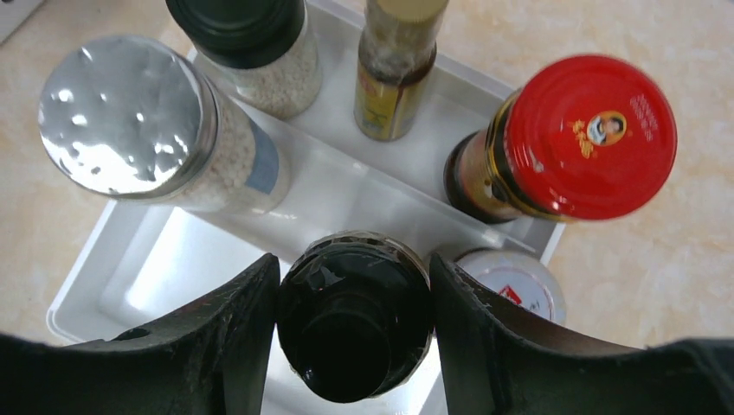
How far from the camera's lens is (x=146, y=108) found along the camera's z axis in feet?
0.413

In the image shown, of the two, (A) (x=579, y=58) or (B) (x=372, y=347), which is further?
(A) (x=579, y=58)

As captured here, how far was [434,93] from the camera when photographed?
0.283 m

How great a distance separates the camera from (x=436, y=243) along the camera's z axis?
0.277 meters

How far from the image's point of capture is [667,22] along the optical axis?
290mm

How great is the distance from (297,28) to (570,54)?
0.722 feet

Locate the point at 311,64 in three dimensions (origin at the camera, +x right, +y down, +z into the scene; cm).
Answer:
(-3.5, -9.1, 23.3)

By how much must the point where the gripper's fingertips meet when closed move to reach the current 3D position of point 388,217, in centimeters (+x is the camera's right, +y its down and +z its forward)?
(1.9, -1.5, 12.8)

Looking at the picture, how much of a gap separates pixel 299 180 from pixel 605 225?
0.765 feet

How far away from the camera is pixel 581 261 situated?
0.919ft

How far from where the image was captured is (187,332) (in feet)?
0.216

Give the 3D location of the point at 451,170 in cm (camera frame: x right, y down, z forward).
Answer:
(5.6, -2.6, 24.9)

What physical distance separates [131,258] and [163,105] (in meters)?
0.194

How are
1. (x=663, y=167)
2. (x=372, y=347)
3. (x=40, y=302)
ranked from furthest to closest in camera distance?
(x=40, y=302) → (x=663, y=167) → (x=372, y=347)

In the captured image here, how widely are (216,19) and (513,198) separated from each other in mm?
157

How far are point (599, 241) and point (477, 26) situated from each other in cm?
18.9

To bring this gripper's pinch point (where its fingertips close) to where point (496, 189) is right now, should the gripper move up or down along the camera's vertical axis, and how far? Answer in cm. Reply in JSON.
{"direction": "up", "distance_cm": 3.0}

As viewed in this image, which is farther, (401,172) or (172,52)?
(401,172)

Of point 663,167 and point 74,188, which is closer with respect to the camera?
point 663,167

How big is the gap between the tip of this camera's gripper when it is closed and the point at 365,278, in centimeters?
4.1

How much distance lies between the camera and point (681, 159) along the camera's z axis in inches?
11.22

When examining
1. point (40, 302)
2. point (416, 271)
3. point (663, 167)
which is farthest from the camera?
point (40, 302)

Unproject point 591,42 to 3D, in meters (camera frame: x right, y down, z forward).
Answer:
(0.175, -0.130, 0.288)

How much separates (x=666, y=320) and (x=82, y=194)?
1.473ft

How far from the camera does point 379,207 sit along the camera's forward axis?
27.8 cm

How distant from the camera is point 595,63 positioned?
144 mm

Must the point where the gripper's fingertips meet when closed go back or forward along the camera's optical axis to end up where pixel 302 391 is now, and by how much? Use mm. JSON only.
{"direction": "back", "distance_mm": 69}
